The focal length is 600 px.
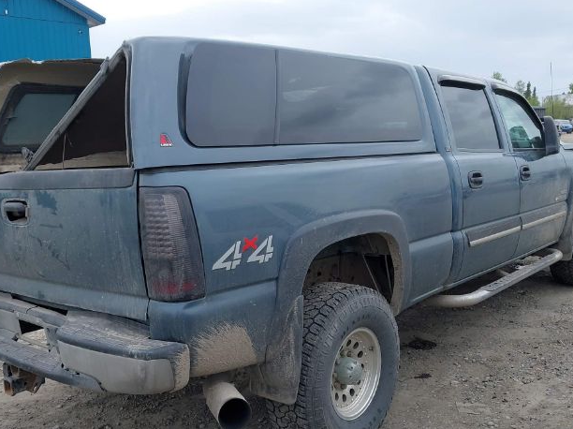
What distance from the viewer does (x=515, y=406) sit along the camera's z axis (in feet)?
11.4

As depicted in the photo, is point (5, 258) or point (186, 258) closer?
point (186, 258)

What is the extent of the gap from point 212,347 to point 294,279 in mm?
498

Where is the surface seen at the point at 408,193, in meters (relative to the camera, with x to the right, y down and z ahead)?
(0.68, -0.12, 3.37)

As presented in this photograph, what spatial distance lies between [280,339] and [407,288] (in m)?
1.10

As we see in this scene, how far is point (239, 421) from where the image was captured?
2.46 metres

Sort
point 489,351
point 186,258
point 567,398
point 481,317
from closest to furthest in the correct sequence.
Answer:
point 186,258
point 567,398
point 489,351
point 481,317

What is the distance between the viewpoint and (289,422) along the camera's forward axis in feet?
9.04

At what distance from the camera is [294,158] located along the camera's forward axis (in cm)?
278

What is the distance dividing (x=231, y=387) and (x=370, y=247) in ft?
3.97

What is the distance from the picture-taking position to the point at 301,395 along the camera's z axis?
8.89 ft

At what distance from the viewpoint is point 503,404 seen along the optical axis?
3.50 meters

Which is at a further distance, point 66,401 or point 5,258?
point 66,401

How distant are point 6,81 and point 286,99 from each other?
1.89 metres

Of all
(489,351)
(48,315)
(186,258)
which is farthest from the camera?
(489,351)

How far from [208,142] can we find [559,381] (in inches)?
108

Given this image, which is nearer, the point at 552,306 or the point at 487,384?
the point at 487,384

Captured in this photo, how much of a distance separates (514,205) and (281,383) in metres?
2.66

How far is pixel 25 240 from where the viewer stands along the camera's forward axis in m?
2.78

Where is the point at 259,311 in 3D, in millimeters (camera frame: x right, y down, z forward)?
(-113, 409, 2524)

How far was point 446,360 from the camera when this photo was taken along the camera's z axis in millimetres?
4210

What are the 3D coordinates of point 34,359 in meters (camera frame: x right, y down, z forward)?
(-1.14, 0.65, 2.68)

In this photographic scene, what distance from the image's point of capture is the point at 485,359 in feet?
13.7
